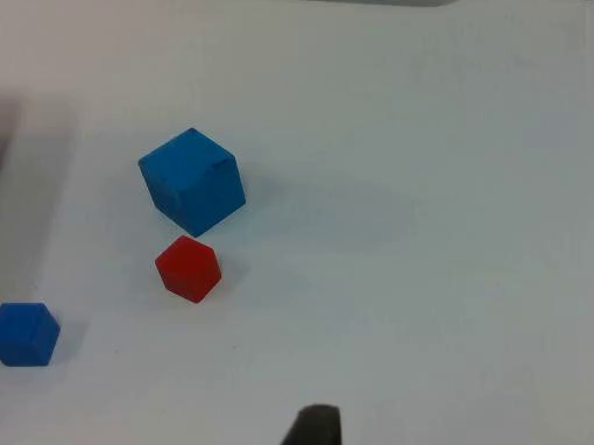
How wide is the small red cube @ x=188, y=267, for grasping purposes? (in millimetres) approx. 41 mm
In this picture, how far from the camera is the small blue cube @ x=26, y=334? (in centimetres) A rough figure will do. approx. 44 cm
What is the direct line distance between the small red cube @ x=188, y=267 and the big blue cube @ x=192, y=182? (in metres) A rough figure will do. approx. 0.06 m
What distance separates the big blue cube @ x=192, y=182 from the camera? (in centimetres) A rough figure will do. approx. 49 cm
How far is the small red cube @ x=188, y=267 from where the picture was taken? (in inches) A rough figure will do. approx. 18 in
